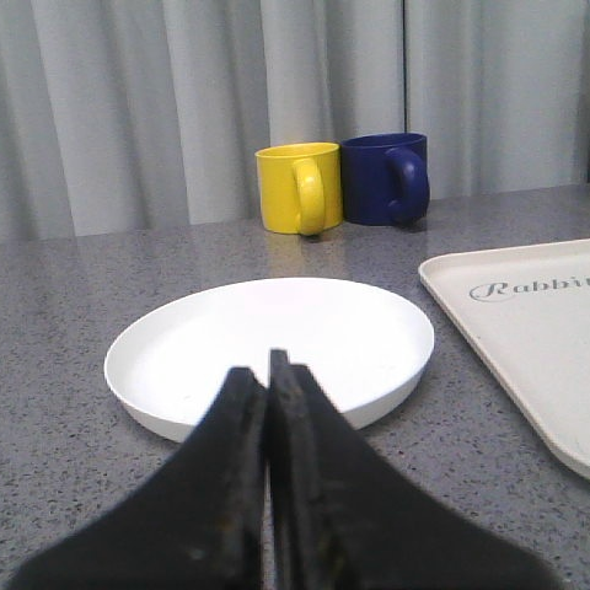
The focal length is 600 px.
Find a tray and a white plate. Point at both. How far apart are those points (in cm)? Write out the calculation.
Tray: at (570, 333), depth ≈ 34.7 cm
White plate: at (277, 333), depth ≈ 39.7 cm
Gap in the image plane ≈ 16.7 cm
Depth gap = 39.7 - 34.7 = 5.0 cm
Straight-line distance = √(gap in the image plane² + depth gap²) = √(16.7² + 5.0²) = 17.4 cm
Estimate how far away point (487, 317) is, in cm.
38.2
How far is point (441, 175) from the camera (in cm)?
68.8
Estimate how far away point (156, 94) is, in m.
0.692
